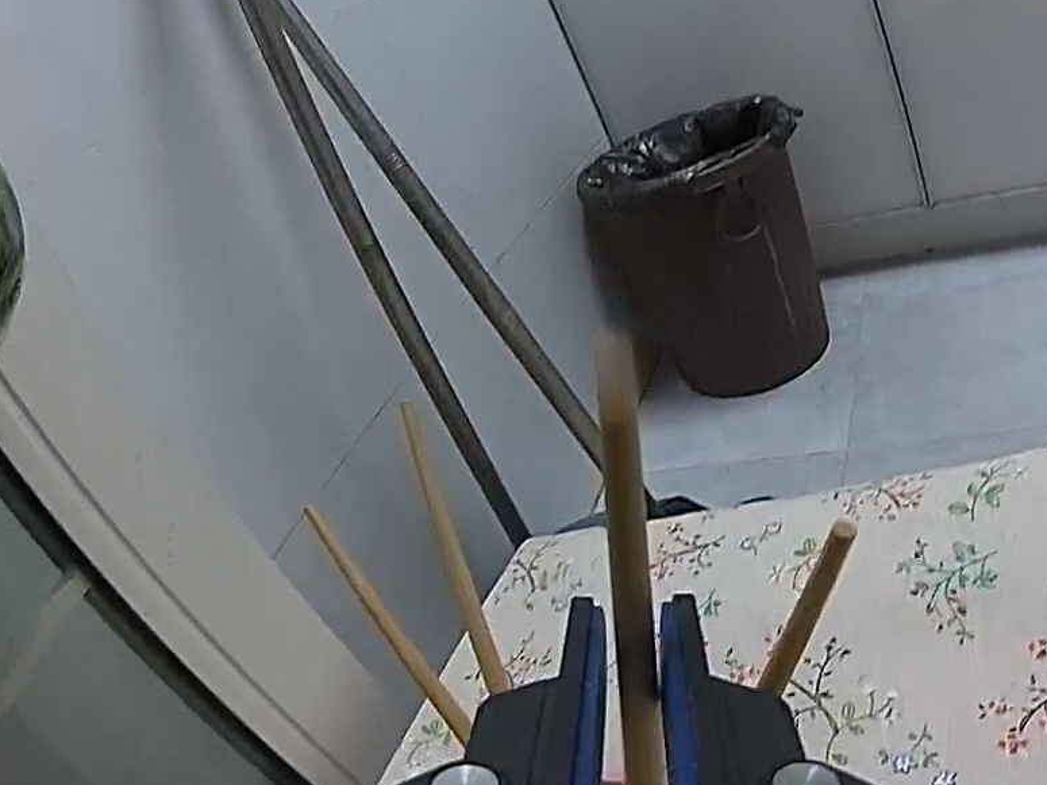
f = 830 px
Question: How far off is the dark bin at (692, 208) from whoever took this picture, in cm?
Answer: About 85.9 centimetres from the camera.

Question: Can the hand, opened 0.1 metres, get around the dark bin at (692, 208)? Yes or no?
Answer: No.

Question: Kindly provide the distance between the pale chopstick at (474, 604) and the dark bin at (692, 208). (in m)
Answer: Roughly 0.687 metres.

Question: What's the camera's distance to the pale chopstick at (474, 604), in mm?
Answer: 242 millimetres, roughly.

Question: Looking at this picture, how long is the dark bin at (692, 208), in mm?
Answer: Around 362 millimetres long.

